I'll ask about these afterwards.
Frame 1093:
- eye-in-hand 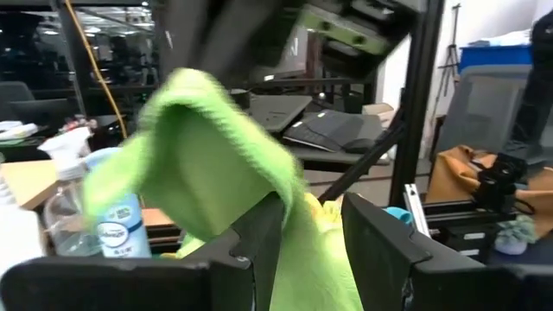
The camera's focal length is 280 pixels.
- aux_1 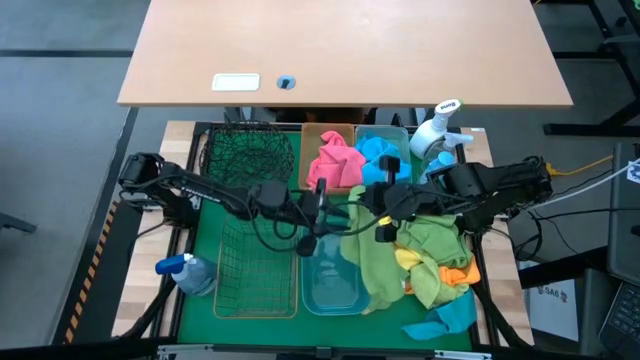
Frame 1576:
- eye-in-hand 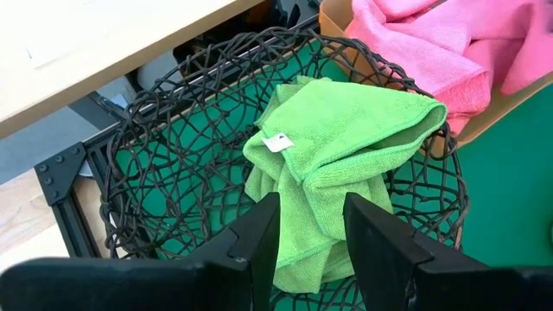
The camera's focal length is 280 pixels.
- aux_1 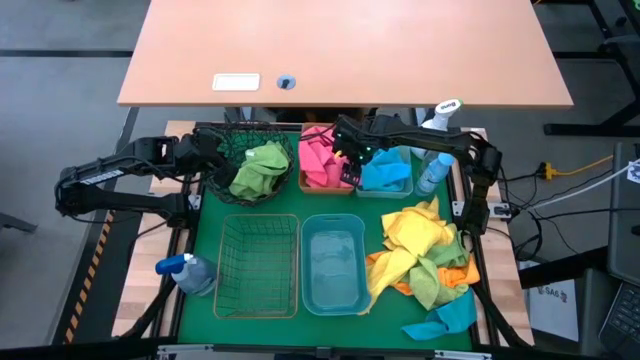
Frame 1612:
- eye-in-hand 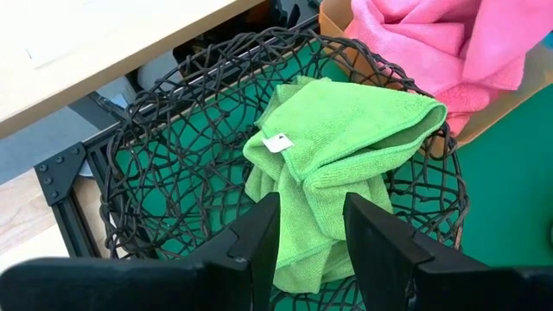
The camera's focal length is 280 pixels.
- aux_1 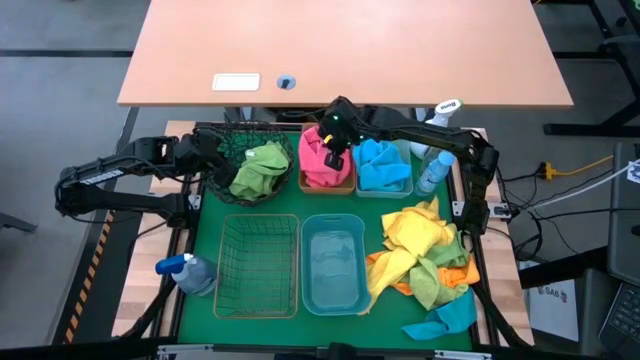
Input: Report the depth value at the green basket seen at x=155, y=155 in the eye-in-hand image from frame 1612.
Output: The depth is 0.336 m.
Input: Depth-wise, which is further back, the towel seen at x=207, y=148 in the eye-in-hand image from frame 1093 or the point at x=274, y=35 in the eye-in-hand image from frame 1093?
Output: It's the point at x=274, y=35 in the eye-in-hand image from frame 1093.
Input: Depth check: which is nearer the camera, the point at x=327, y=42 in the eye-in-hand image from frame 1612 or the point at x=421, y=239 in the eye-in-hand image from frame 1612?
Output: Pretty sure it's the point at x=421, y=239 in the eye-in-hand image from frame 1612.
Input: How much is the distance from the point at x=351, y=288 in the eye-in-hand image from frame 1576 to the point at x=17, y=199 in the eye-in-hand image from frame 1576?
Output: About 0.407 m, straight-line.
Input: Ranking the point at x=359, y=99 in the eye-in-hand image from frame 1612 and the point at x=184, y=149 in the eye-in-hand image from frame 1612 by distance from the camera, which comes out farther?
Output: That's the point at x=184, y=149 in the eye-in-hand image from frame 1612.
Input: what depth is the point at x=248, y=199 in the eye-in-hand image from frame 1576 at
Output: About 0.338 m from the camera.
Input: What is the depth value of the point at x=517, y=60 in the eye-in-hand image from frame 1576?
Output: Somewhere near 0.324 m.
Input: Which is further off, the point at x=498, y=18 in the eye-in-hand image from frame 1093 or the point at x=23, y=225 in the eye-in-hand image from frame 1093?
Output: The point at x=498, y=18 in the eye-in-hand image from frame 1093, it's more distant.
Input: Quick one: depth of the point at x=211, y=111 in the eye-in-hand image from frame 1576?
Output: Depth: 0.358 m.
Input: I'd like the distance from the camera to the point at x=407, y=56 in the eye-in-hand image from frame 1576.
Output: I'd estimate 0.314 m.
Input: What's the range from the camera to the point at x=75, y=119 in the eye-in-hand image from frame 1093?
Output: Close to 1.859 m.
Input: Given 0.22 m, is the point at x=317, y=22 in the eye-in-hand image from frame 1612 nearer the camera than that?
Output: No.
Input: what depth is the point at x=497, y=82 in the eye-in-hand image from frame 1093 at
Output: Approximately 1.127 m.
